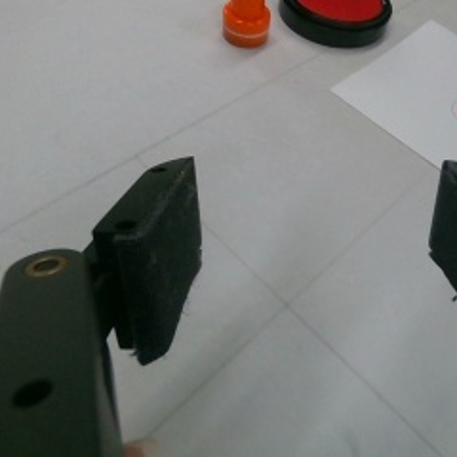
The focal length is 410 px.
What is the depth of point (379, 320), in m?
0.15
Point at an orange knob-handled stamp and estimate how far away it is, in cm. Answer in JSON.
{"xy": [240, 29], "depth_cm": 22.0}
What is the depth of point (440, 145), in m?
0.21
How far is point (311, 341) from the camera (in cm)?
14.5
